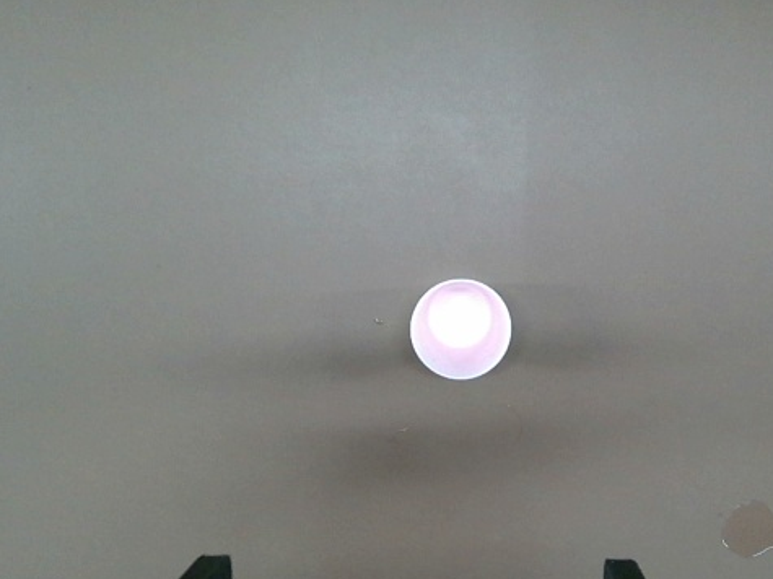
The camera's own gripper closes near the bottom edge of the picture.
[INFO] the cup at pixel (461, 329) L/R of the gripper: Right.
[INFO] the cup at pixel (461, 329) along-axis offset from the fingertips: 38.9 centimeters.
